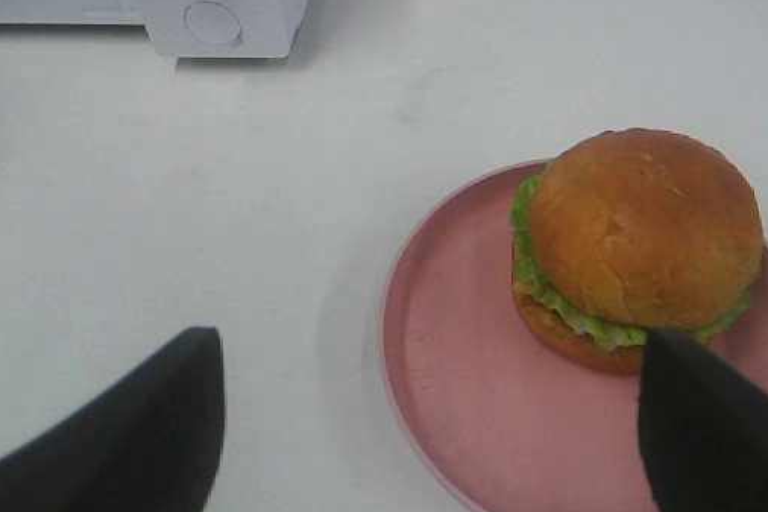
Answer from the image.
How much lateral travel brings the tool tip in line with the burger at pixel (639, 242), in centimetres?
Answer:
right by 8.6 cm
The gripper tips — how far from the pink plate at pixel (465, 379), in centimetres?
Answer:
about 26.4 cm
How far forward along the tool axis does the burger at pixel (639, 242) sit relative to the gripper's fingertips, in centimetres?
Answer:
about 17.4 cm
